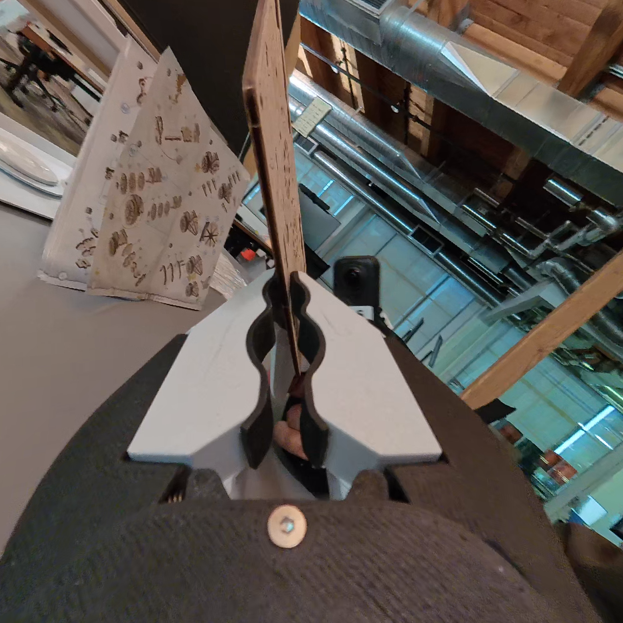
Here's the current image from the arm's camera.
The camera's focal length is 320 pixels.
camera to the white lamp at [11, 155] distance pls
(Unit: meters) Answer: 0.262
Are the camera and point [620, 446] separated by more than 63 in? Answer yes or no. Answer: yes
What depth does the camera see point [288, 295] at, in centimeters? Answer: 12.9
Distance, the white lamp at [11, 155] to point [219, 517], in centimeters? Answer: 36.8
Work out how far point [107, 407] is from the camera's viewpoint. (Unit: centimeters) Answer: 7.1
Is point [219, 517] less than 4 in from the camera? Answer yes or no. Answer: yes
